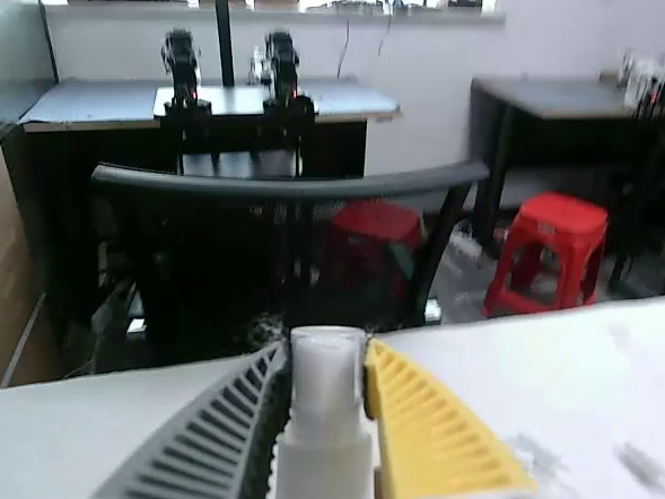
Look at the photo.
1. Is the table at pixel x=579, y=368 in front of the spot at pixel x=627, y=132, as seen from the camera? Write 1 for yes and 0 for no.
1
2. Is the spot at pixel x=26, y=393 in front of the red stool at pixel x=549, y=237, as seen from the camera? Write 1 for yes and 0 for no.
1
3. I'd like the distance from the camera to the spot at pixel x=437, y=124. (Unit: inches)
88 in, roughly.
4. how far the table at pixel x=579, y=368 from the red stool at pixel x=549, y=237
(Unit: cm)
~119 cm
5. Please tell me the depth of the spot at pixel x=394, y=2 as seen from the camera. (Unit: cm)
About 198 cm from the camera.
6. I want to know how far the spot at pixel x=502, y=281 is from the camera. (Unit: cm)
It's about 181 cm away.
